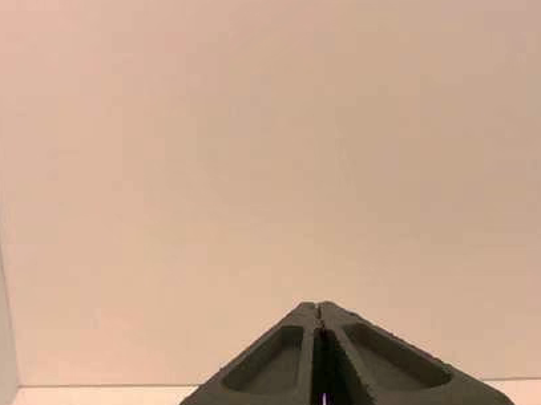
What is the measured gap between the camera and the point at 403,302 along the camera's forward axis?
0.647 meters

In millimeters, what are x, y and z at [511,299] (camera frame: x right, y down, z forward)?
(276, 112, 650)

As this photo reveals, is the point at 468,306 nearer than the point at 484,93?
No

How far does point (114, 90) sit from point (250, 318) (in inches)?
11.19

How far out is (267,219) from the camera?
23.86 inches

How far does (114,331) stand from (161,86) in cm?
28.3

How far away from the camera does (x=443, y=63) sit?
1.818 ft

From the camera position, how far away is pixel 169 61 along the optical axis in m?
0.552

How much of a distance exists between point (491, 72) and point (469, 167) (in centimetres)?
9.7

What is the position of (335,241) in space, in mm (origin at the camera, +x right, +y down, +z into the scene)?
(70, 42, 617)

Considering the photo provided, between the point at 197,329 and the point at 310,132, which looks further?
the point at 197,329

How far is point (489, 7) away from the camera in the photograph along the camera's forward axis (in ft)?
1.767

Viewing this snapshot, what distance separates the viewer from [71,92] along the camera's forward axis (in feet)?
1.841

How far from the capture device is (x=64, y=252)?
0.617 meters

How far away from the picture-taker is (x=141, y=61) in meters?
0.552

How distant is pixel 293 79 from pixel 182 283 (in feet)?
0.821

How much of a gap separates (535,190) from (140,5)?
0.439 m

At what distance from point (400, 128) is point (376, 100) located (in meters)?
0.038

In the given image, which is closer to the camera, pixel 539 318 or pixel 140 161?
pixel 140 161

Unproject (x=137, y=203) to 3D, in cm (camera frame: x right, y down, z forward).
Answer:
(-13.7, 0.2, 59.9)

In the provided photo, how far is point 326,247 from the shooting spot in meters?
0.619
